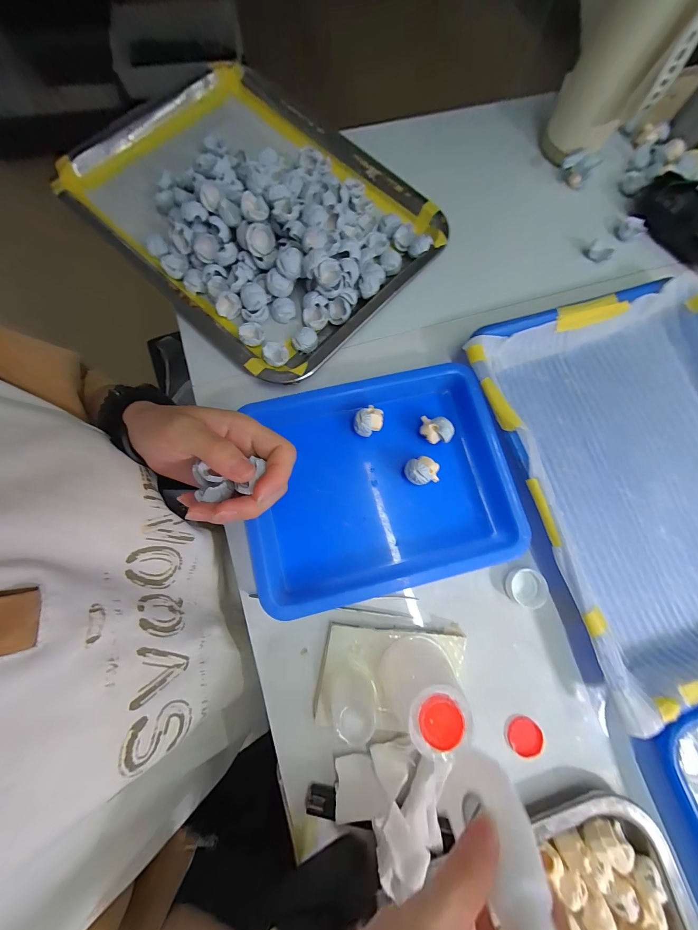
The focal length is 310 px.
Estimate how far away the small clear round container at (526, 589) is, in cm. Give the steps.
Edges: (504, 589), (548, 589)
True span ≈ 3.7 cm
Span in pixels = 548 - 504 = 44 px
Distance from the camera = focal length · true span / span in pixels = 310 · 3.7 / 44 = 26.1 cm
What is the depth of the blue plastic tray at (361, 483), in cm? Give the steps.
Edges: (245, 532), (506, 461)
True span ≈ 23.1 cm
Span in pixels = √((506 - 245)² + (532 - 461)²) = 270 px
Distance from the camera = focal length · true span / span in pixels = 310 · 23.1 / 270 = 26.5 cm
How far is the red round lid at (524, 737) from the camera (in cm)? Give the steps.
Edges: (524, 715), (524, 758)
True span ≈ 3.3 cm
Span in pixels = 758 - 715 = 43 px
Distance from the camera = focal length · true span / span in pixels = 310 · 3.3 / 43 = 23.8 cm
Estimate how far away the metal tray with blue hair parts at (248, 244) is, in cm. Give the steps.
Edges: (142, 106), (365, 322)
True span ≈ 31.2 cm
Span in pixels = √((365 - 142)² + (322 - 106)²) = 310 px
Distance from the camera = focal length · true span / span in pixels = 310 · 31.2 / 310 = 31.2 cm
